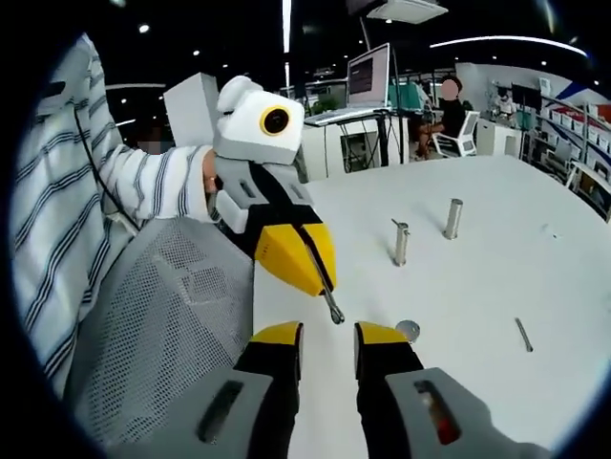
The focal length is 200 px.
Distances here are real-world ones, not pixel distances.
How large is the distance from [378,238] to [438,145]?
2.139 metres

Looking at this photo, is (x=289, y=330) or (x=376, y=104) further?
(x=376, y=104)

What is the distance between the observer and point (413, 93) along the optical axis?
4.328ft

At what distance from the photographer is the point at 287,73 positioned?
12.243ft

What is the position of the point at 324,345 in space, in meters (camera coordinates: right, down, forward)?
(0.006, 0.118, 0.192)

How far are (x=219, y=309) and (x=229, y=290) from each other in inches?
1.44

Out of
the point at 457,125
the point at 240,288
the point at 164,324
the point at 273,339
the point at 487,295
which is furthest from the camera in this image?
the point at 457,125

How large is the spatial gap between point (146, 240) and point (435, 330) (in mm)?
348

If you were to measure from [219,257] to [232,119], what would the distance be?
0.671 ft

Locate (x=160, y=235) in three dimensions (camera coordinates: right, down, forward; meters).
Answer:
(-0.200, 0.002, 0.201)

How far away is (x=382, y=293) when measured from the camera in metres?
0.233

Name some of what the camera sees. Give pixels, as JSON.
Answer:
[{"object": "held cotter pin", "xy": [329, 304]}]

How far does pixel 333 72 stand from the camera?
3.800m

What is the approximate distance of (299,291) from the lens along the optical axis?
0.856 ft

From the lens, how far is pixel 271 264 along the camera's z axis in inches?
4.66

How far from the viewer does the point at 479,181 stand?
426 mm

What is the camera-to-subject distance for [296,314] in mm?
231

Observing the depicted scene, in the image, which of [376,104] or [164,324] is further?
[376,104]
